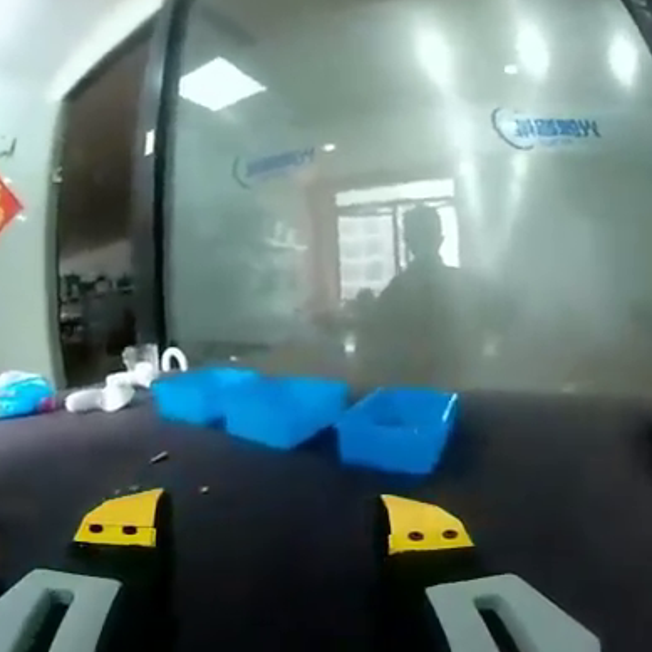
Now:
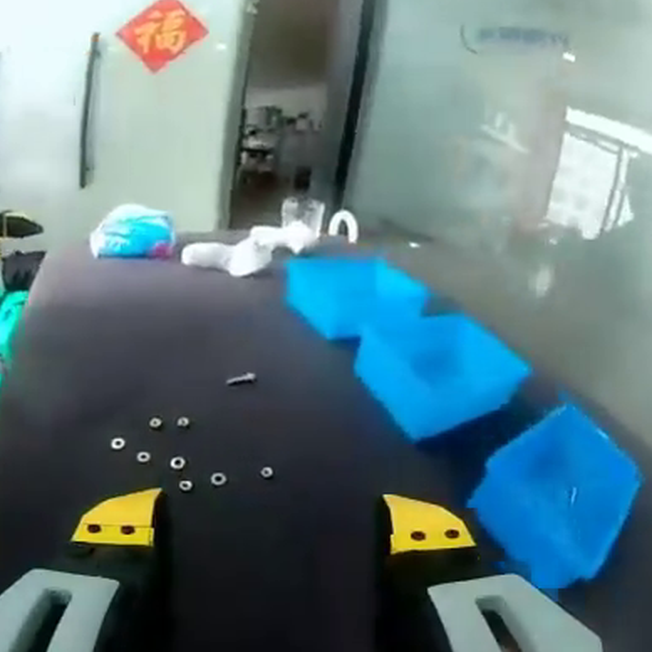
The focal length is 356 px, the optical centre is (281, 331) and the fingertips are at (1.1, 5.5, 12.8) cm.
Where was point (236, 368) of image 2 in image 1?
[152, 453]
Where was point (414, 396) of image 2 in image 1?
[277, 423]
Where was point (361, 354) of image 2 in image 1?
[228, 424]
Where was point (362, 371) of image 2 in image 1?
[234, 431]
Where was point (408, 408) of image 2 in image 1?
[276, 433]
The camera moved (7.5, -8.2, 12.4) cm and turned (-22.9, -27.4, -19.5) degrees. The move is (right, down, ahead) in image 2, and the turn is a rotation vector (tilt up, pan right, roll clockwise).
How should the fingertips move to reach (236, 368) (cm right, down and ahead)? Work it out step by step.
Match in image 1: (152, 453)
Lens distortion: too large to triangulate
Estimated depth: about 33.1 cm
Right of the camera = (x - centre x) * depth / focal length = (236 - 281) * 33.1 / 356 = -4.2 cm
Down from the camera = (y - centre y) * depth / focal length = (368 - 331) * 33.1 / 356 = 3.4 cm
From the fingertips = (right, down, depth) - fingertips = (-4.2, 3.4, 33.1) - (1.1, 5.5, 12.8) = (-5.3, -2.1, 20.3) cm
Would closing now pinch that exact spot? no
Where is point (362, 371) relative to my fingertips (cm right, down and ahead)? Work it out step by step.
Match in image 1: (234, 431)
Lens distortion: small
With the camera's turn undone = (234, 431) rotated by (22.9, 27.4, 19.5) degrees = (401, 296)
Parallax in y = 296 - 371 = -75 px
Pixels from centre = 296 - 331 = -35 px
Depth = (focal length * move down - pixels from centre * move ahead) / parallax = (356 * (-8.2) - (-35) * 12.4) / (-75) = (-2919.2 - (-434)) / (-75) = -2485.2 / (-75) = 33.1 cm
Right of the camera: about 7.8 cm
Down from the camera: about 3.8 cm
From the fingertips = (right, down, depth) - fingertips = (7.8, 3.8, 33.1) - (1.1, 5.5, 12.8) = (6.7, -1.7, 20.3) cm
Would closing now pinch that exact spot? no
